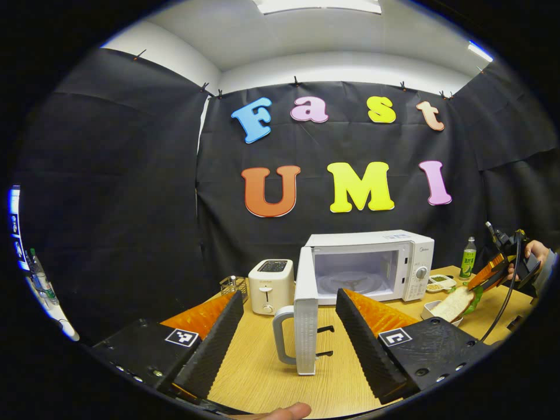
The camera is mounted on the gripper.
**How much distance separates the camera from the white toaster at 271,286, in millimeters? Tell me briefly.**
Relative to the camera, the white toaster at 271,286 sits at a depth of 494 millimeters.

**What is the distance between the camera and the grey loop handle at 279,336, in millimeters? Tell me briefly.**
From the viewpoint of this photo, the grey loop handle at 279,336 is 218 millimeters away.

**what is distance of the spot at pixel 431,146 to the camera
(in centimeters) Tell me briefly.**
The distance between the lens and the spot at pixel 431,146 is 80.8 centimeters.

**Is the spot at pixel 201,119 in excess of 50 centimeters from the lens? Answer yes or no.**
yes

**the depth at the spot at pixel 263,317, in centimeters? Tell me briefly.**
The camera is separated from the spot at pixel 263,317 by 49.3 centimeters.

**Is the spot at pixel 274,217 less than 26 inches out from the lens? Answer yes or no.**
no

